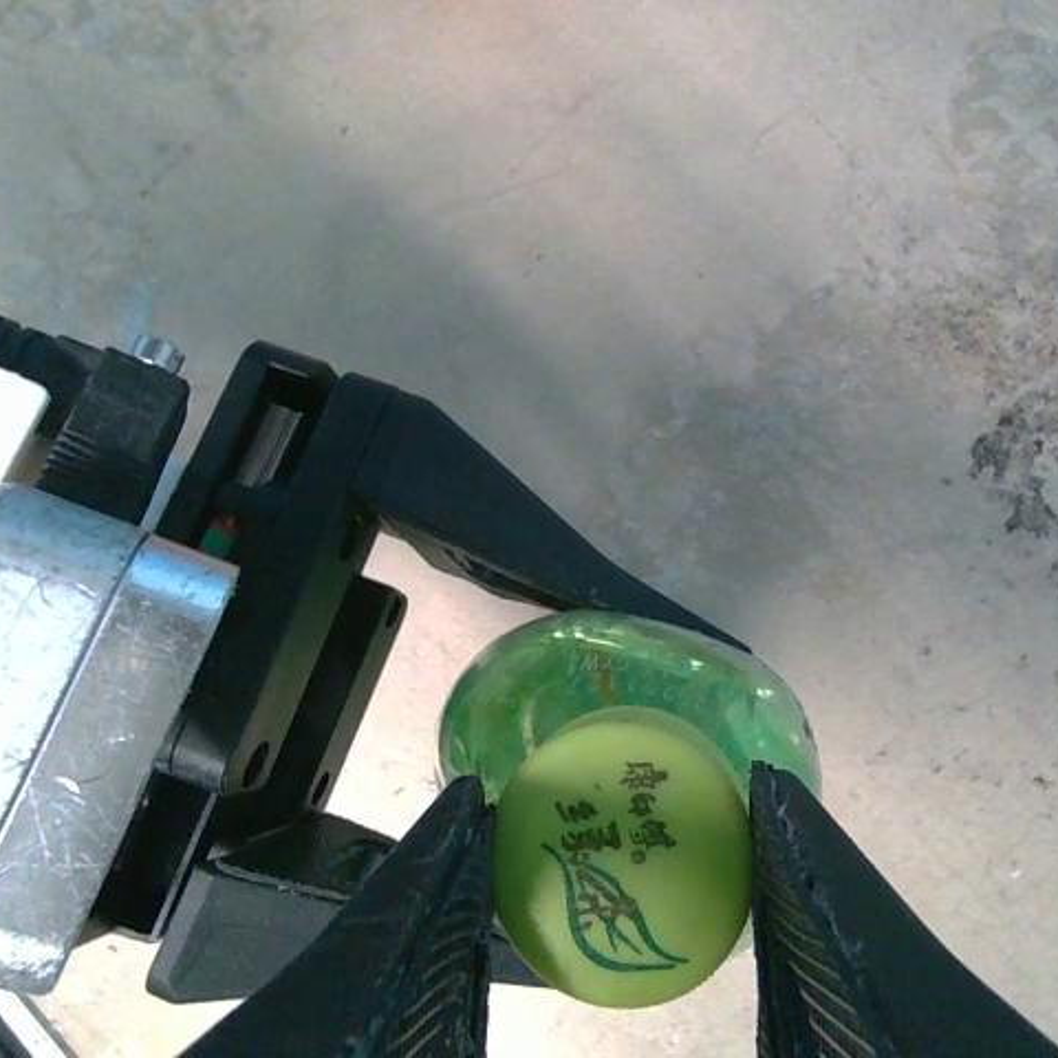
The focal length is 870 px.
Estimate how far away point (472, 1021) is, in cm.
8.2
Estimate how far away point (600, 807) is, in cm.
9.5
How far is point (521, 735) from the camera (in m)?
0.14
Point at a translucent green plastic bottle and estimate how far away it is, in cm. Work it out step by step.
Pixel: (563, 666)
Edge pixels: (445, 706), (798, 703)
Size in pixels = √((798 - 445)² + (706 - 703)²) = 353 px
Real size ≈ 6.1 cm
Depth = focal length · real size / size in pixels = 870 · 6.1 / 353 = 15.0 cm
